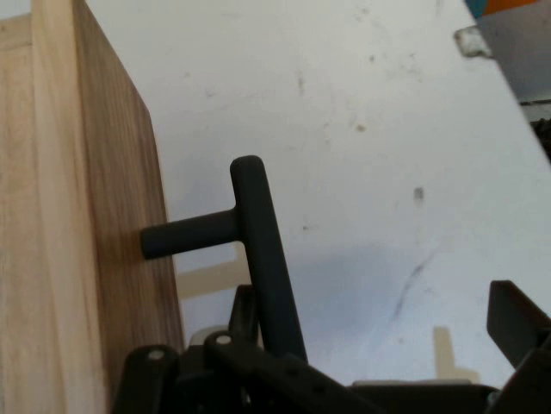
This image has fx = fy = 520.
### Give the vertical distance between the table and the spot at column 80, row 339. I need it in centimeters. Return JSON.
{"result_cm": 12.7}

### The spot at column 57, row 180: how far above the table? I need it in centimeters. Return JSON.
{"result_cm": 12.9}

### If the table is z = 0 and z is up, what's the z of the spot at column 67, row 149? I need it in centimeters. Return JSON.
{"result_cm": 13.0}

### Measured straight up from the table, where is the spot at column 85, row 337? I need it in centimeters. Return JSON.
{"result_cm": 12.7}

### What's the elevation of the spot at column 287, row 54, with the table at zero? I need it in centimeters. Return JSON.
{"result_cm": 0.0}

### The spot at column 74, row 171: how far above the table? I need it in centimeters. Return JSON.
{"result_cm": 12.9}

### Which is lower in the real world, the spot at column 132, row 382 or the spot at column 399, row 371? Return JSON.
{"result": "spot at column 399, row 371"}

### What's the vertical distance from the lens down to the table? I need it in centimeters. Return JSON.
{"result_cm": 26.4}

